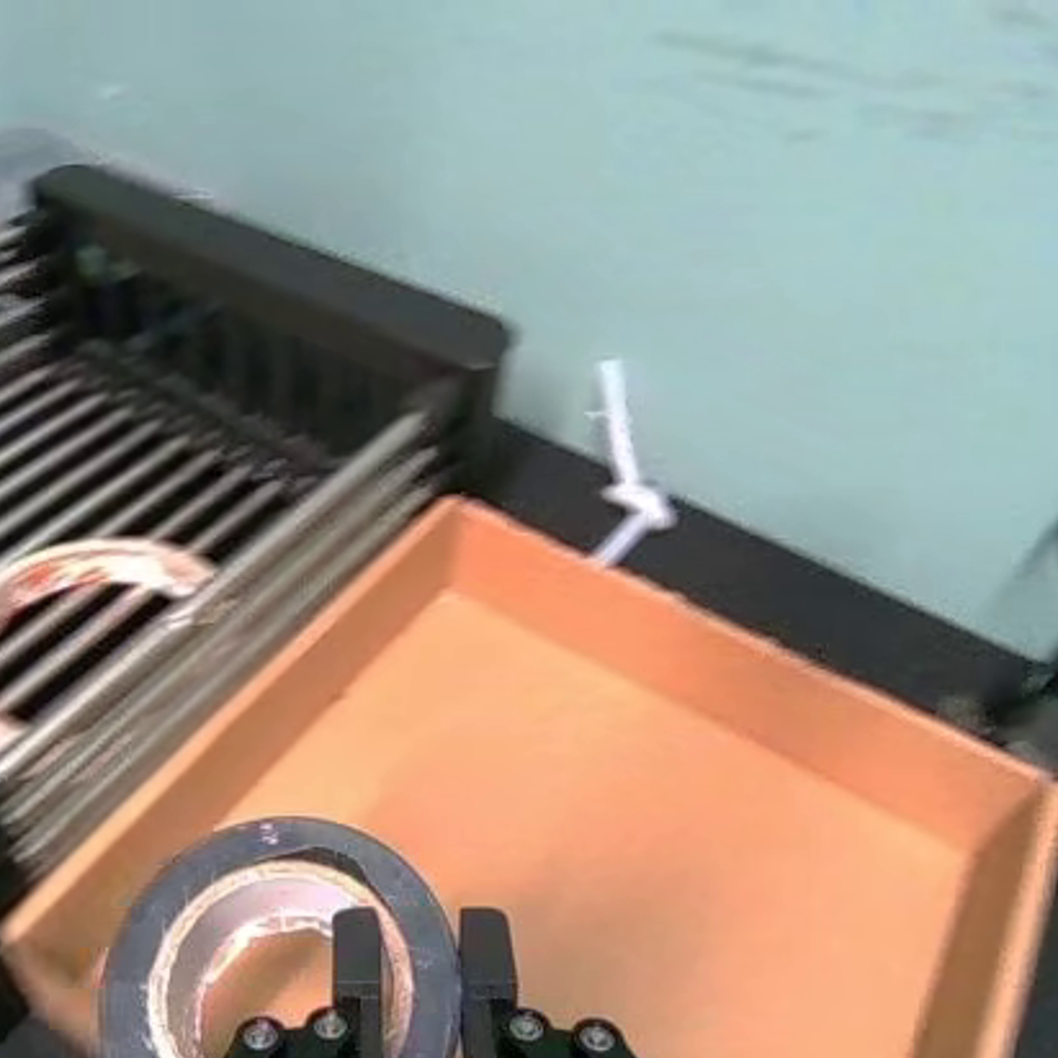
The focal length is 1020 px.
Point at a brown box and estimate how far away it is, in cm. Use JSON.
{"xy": [747, 861], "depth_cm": 29.4}
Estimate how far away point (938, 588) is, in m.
0.371
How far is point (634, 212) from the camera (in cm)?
35.9
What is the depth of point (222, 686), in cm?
27.8
